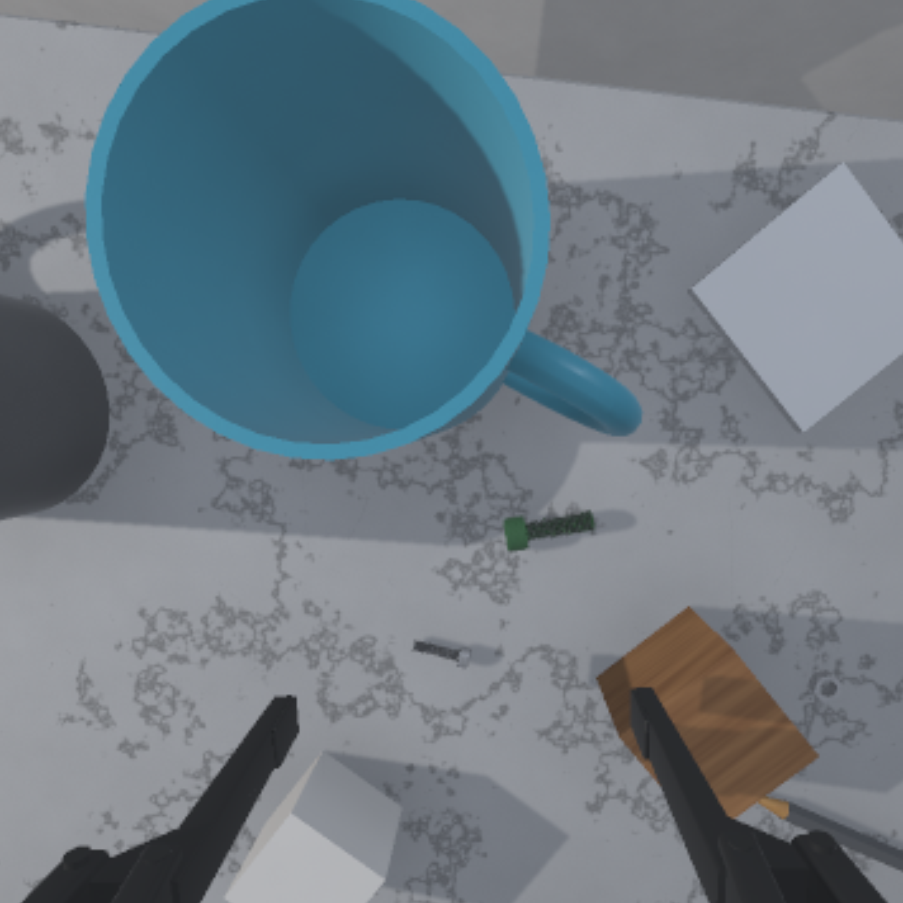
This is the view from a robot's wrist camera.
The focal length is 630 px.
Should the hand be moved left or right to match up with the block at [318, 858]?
left
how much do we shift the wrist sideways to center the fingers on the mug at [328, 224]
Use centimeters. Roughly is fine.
left 5
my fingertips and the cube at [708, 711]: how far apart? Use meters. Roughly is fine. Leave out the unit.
0.08
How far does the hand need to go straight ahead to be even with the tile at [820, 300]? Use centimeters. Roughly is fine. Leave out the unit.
6
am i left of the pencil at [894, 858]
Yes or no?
yes
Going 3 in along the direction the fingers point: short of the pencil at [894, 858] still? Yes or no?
no
